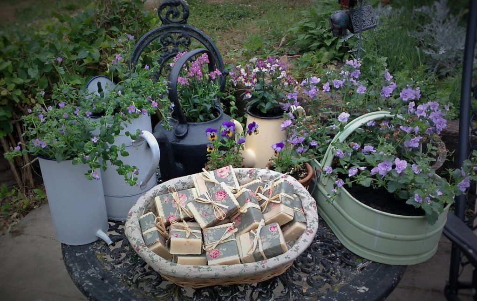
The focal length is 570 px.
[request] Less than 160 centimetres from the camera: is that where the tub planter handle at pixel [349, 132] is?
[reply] Yes
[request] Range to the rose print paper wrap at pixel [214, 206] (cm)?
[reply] The distance between the lens and the rose print paper wrap at pixel [214, 206] is 102.4 centimetres.
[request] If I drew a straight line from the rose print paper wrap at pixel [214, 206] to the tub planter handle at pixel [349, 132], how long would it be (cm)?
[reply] The vector from the rose print paper wrap at pixel [214, 206] to the tub planter handle at pixel [349, 132] has a length of 29.5 centimetres.
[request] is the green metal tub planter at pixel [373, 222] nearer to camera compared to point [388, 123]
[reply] Yes
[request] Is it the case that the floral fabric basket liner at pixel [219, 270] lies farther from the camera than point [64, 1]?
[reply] Yes
